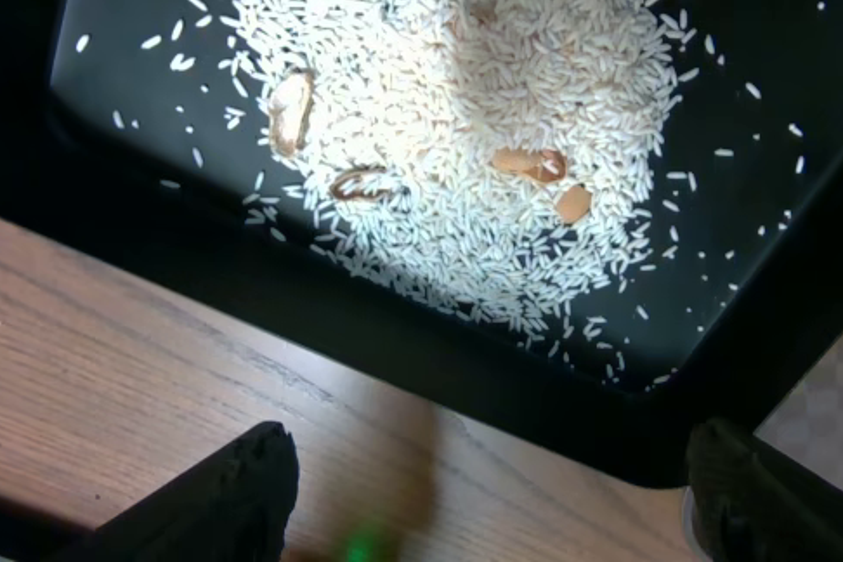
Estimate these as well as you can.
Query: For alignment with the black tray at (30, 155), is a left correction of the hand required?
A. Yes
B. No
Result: A. Yes
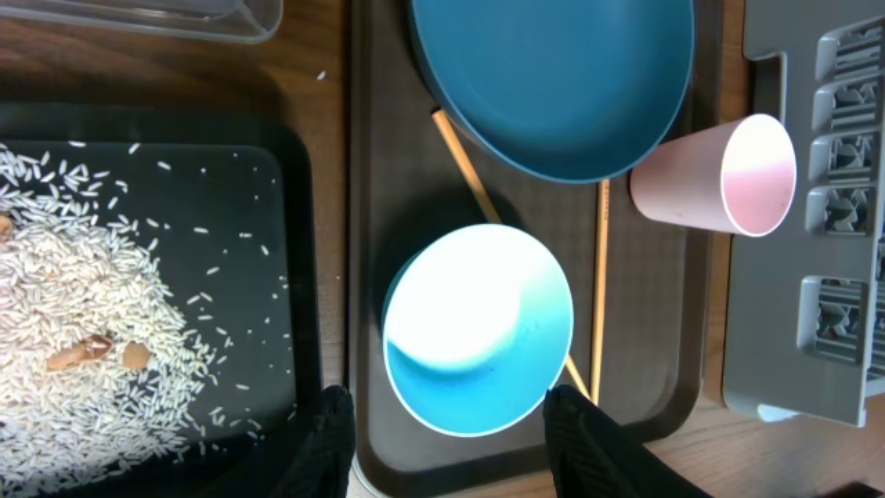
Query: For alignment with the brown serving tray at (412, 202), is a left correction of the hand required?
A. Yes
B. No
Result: A. Yes
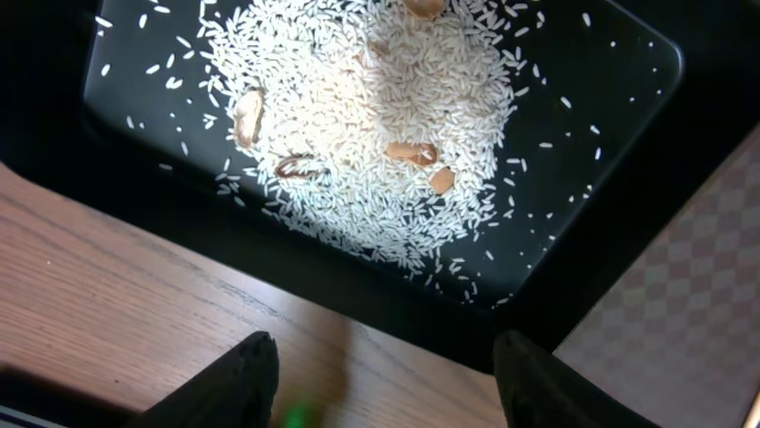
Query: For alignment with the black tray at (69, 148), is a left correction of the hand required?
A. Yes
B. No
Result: A. Yes
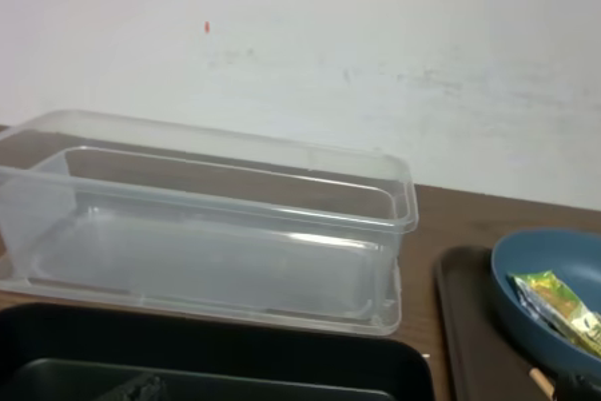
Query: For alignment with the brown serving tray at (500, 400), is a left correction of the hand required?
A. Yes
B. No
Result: B. No
